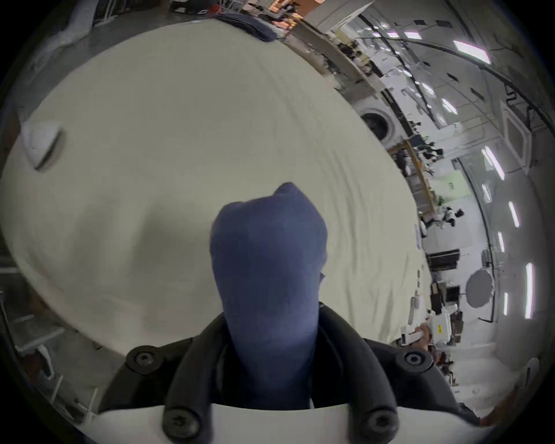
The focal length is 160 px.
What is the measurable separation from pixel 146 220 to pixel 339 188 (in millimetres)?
390

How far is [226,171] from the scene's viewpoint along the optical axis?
213 millimetres

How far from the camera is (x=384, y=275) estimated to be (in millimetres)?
479

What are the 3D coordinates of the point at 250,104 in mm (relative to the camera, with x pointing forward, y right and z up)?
(266, -52, 229)

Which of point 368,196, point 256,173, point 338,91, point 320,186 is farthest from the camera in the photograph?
point 338,91

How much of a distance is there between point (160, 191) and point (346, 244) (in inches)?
14.41

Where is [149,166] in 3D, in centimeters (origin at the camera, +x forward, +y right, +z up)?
(14.9, -15.2, 6.6)

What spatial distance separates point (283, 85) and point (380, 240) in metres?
0.574

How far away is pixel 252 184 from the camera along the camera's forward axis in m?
0.236

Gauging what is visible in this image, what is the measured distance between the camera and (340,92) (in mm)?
1257

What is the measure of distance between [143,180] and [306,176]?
10.75 inches

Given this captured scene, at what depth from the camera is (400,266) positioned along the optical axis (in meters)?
0.605

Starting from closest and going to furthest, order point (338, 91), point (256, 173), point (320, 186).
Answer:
point (256, 173) < point (320, 186) < point (338, 91)

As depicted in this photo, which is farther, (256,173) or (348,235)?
(348,235)

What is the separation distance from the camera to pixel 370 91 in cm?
99.7

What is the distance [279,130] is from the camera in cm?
29.6

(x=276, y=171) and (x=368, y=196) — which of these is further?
(x=368, y=196)

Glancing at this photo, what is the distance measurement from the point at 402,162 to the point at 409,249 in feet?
13.704

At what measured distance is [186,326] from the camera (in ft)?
0.490

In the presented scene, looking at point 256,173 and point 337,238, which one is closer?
point 256,173

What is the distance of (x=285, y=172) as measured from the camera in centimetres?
28.0

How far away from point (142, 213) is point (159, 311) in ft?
0.364

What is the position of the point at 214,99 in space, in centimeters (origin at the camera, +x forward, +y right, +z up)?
(21.9, -11.0, 21.2)
